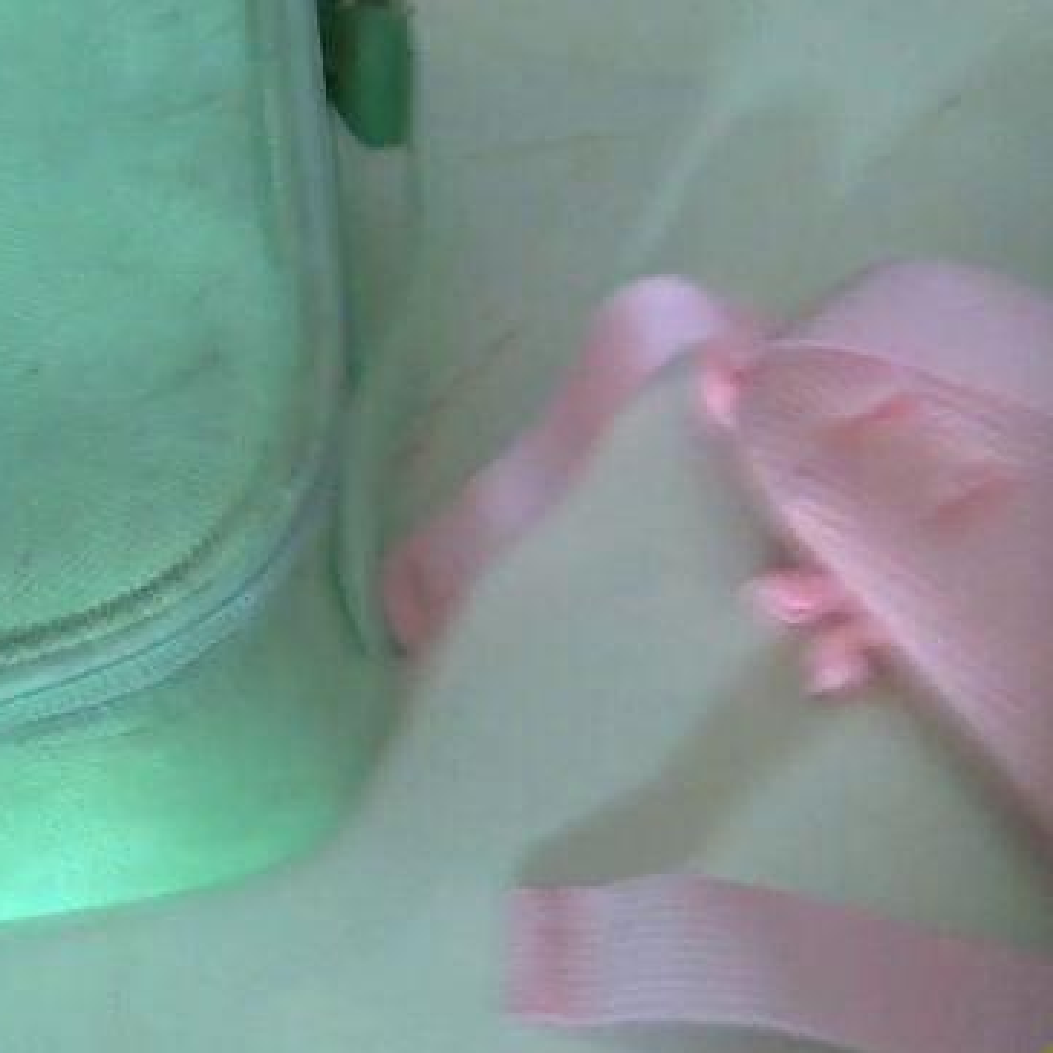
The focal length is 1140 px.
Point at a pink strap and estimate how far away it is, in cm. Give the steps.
Position in the image: (806, 979)
Opposite edges: (807, 1039), (830, 905)
Apparent size = √((830 − 807)² + (1039 − 905)²) = 136 px
True size ≈ 2.4 cm
Depth = focal length × true size / apparent size = 1140 × 2.4 / 136 = 20.1 cm
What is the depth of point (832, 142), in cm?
30.1
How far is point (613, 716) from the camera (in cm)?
23.3
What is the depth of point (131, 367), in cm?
17.0
